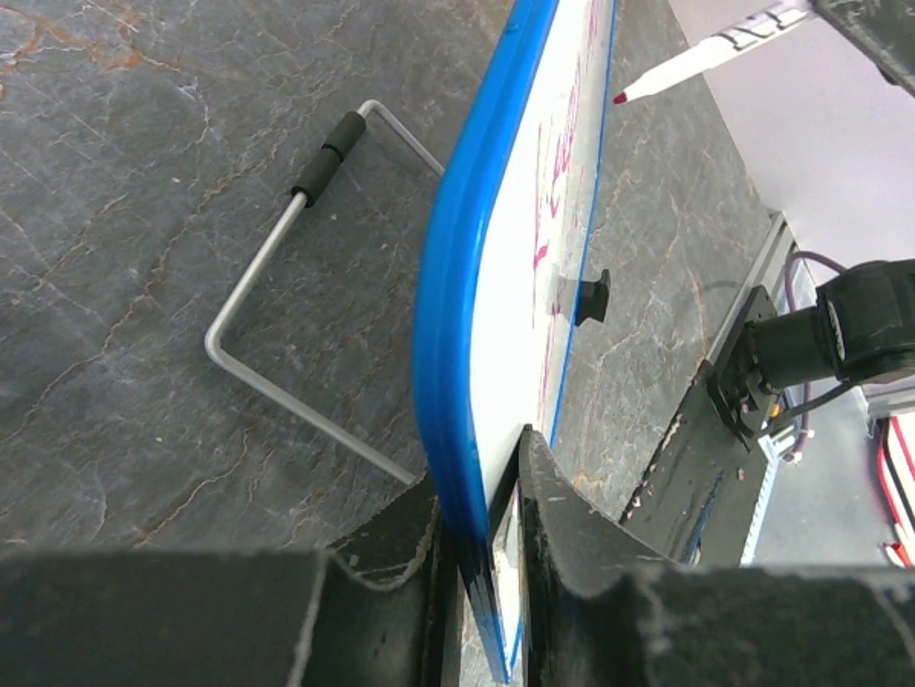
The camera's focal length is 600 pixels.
Q: which way to nudge the arm for the marker seen at <770, 23>, left or right
Reply in plain English.
A: With respect to the fingers, the marker seen at <770, 23> is located on the right.
Q: Tell me how much farther the gripper must advance to line up with the marker seen at <770, 23>. Reply in plain English.
A: The marker seen at <770, 23> lies ahead of the gripper tips, along the gripper axis, by 13.3 cm.
Q: What side-to-side motion aligns the claw with the board seen at <531, 91>? Reply in plain English.
A: To line the gripper up with the board seen at <531, 91>, it needs to move 0.7 cm right.
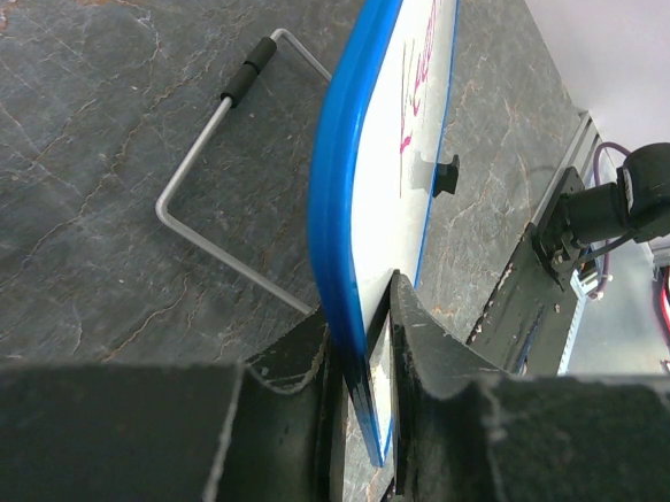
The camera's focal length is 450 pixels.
Q: What side-to-side motion aligns the claw with the board seen at <397, 24>? Reply in plain English.
A: To line the gripper up with the board seen at <397, 24>, it needs to move 0.6 cm right.
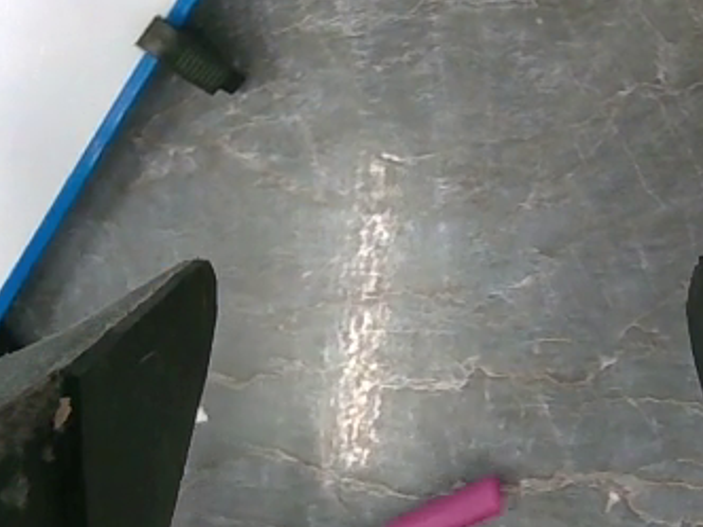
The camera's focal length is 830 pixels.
Q: What side-to-side motion aligns the claw with the magenta marker seen at <473, 504>? Reply in plain English.
A: To line the gripper up with the magenta marker seen at <473, 504>, it needs to move 0.6 cm right.
